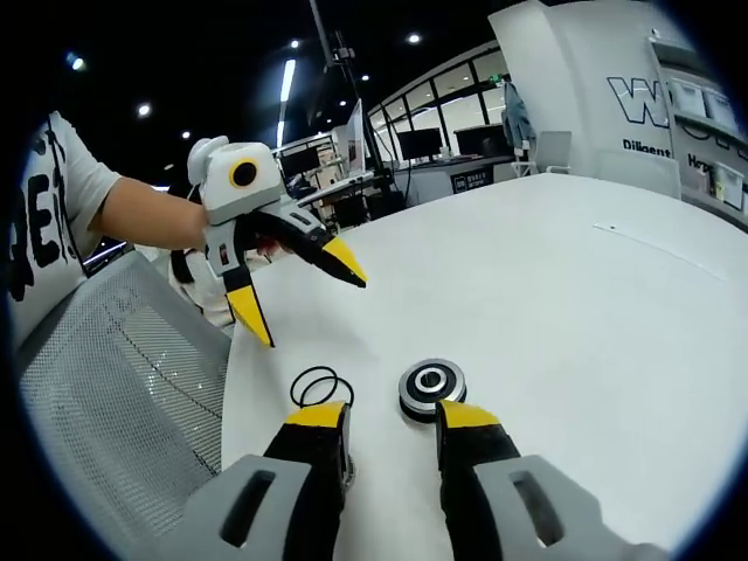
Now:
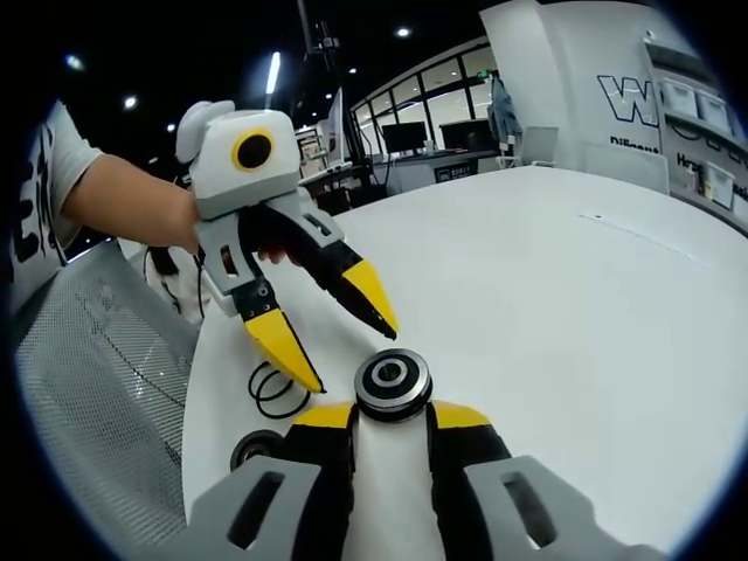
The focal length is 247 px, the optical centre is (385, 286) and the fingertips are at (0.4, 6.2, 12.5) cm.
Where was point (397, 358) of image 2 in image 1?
[436, 367]
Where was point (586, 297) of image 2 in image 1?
[598, 309]
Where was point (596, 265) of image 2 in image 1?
[608, 278]
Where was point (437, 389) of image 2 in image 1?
[469, 394]
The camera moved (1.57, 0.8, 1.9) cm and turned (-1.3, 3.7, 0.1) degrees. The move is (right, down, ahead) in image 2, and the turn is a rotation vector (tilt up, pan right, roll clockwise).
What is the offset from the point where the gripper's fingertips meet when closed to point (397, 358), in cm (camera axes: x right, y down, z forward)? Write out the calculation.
Match in image 1: (436, 367)
Lens distortion: too large to triangulate
Depth by eye ≈ 13.6 cm
Right of the camera = (x - centre x) · depth / focal length = (397 - 385) · 13.6 / 247 = 0.7 cm
Down from the camera = (y - centre y) · depth / focal length = (358 - 286) · 13.6 / 247 = 4.0 cm
Offset = (right, down, depth) - fingertips = (0.7, 4.0, 13.6) - (0.4, 6.2, 12.5) = (0.3, -2.2, 1.1) cm
If I closed now, would that point be between the fingertips? no
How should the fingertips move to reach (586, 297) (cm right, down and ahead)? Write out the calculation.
Match in image 1: (598, 309)
Lens distortion: too large to triangulate
Depth by eye ≈ 15.7 cm
Right of the camera ≈ 16.9 cm
Down from the camera ≈ 0.9 cm
Offset = (right, down, depth) - fingertips = (16.9, 0.9, 15.7) - (0.4, 6.2, 12.5) = (16.5, -5.3, 3.2) cm
If I closed now, would that point be between the fingertips? no
